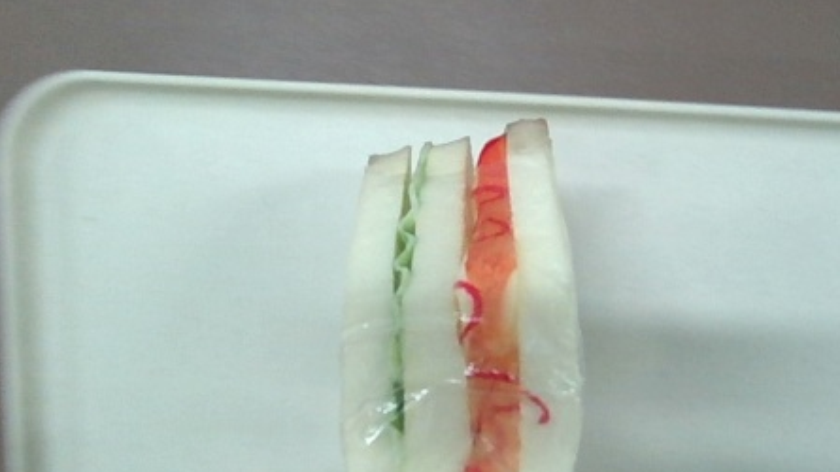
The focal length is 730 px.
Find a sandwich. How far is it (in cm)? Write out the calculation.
Location: (465, 403)
Edges: (342, 437), (581, 423)
Apparent span = √((581 - 342)² + (437 - 423)²) = 239 px
True span ≈ 4.6 cm
Depth = focal length · true span / apparent span = 730 · 4.6 / 239 = 14.1 cm
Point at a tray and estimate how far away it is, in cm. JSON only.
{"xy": [814, 403], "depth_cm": 28.3}
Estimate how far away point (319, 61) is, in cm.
26.5
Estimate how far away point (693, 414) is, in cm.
28.2
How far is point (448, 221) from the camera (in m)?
0.17
